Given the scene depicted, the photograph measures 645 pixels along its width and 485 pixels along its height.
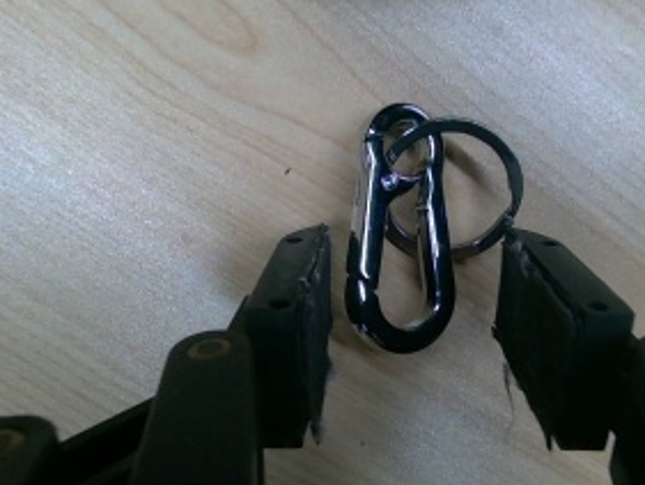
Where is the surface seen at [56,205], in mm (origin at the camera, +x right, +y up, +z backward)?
(-53, 7, -106)

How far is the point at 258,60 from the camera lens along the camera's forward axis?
0.102m

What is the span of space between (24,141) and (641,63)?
0.422 feet

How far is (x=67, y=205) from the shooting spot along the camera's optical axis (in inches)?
4.18

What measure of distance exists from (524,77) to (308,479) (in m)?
0.103

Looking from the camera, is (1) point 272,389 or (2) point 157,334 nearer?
(1) point 272,389

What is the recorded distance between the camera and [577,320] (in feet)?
0.217

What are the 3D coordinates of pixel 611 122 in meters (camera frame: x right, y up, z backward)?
(0.064, 0.026, -0.104)

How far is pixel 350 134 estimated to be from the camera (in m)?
0.104

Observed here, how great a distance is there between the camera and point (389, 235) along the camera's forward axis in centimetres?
10.2

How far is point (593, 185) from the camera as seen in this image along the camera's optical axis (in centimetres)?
10.6

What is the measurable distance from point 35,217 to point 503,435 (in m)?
0.114

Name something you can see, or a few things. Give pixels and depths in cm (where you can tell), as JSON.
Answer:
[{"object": "split ring", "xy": [469, 180]}, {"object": "black carabiner", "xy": [400, 235], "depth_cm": 10.5}]

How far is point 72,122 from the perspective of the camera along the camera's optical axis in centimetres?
10.4

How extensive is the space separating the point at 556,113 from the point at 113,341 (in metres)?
0.107

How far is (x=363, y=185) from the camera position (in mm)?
90
